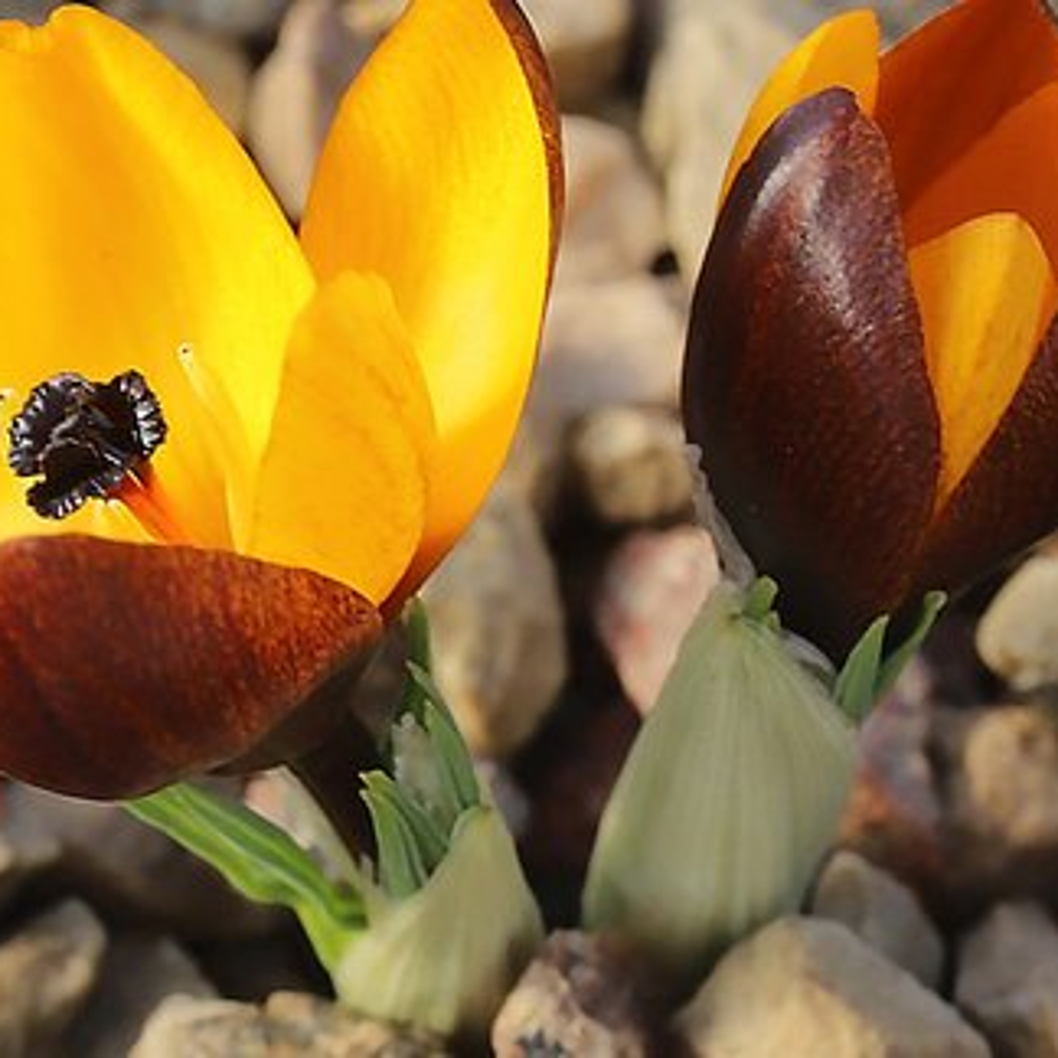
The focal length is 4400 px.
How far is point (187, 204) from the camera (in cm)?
20.6
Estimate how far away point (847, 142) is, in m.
0.185
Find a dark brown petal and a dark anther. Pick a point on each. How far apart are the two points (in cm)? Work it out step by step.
Dark brown petal: pixel (814, 370), depth ≈ 18.9 cm
Dark anther: pixel (83, 439), depth ≈ 18.9 cm
Gap in the image plane ≈ 3.2 cm
Depth gap = 18.9 − 18.9 = 0.0 cm
Distance = √(gap in the image plane² + depth gap²) = √(3.2² + 0.0²) = 3.2 cm
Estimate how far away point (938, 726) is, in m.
0.237
